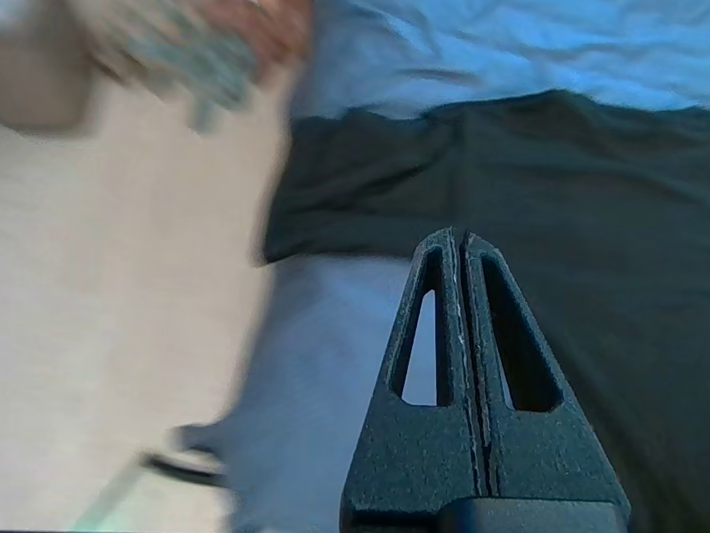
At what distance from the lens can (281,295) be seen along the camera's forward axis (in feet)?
1.61

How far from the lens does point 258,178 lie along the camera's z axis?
41.06 inches

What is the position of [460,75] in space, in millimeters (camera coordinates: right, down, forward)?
(112, -202, 545)

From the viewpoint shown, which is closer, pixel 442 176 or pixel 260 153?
pixel 442 176

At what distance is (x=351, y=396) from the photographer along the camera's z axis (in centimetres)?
45.1

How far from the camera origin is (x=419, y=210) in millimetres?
492

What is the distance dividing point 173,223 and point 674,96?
2.704 feet

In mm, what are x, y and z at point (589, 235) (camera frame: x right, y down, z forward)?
(242, -32, 517)

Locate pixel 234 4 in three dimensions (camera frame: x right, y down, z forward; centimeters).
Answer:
(-23.4, -51.8, 106.3)

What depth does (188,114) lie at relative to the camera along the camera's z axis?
3.449ft

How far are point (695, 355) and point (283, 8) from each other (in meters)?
0.96

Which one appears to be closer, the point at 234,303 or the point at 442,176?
the point at 442,176

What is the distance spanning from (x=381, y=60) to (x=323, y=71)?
6.3 cm

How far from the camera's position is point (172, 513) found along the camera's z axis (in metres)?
0.89

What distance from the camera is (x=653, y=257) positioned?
523 mm

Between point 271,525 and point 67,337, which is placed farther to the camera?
point 67,337

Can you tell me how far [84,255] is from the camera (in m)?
0.95

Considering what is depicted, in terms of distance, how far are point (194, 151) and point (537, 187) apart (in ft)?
2.37

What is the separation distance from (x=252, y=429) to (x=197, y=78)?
0.82 metres

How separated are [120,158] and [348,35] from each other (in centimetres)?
61.4

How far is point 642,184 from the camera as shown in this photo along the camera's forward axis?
54.5 centimetres
